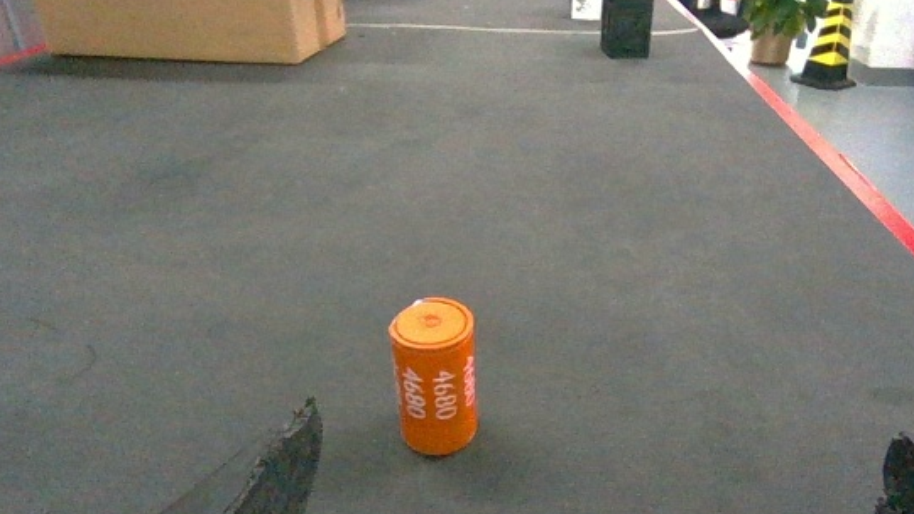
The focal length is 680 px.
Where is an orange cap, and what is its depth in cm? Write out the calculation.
Pixel: (435, 376)
Edge pixels: (431, 296), (435, 455)
Apparent size = sqrt((435 - 431)^2 + (455 - 296)^2) = 159 px
Physical size ≈ 9.0 cm
Depth = focal length * physical size / apparent size = 680 * 9.0 / 159 = 38.5 cm
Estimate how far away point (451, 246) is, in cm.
60.7
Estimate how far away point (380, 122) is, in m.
0.900
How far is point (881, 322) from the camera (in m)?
0.515
